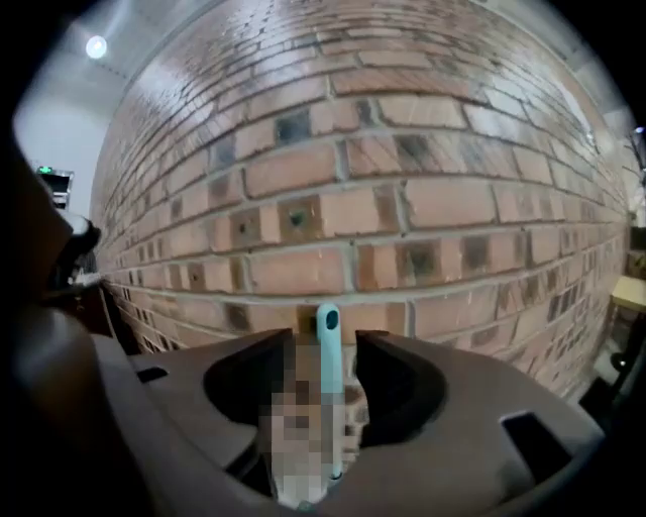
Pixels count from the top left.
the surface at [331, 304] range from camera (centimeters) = 15.7
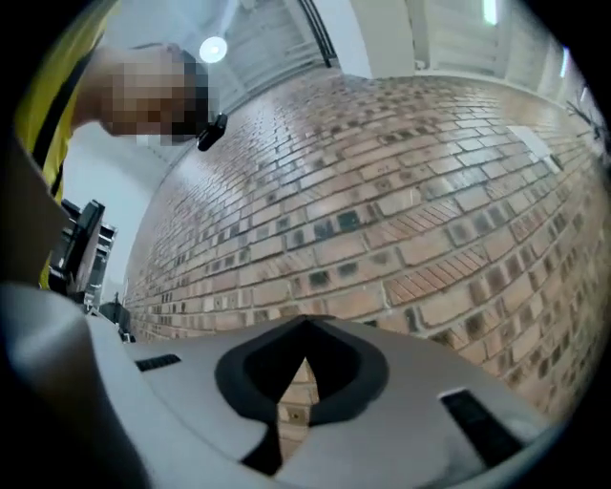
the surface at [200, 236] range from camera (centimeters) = 59.0
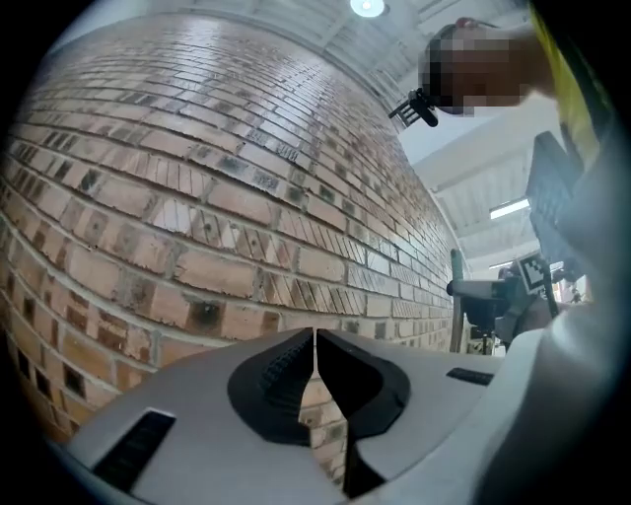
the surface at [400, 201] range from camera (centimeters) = 64.0
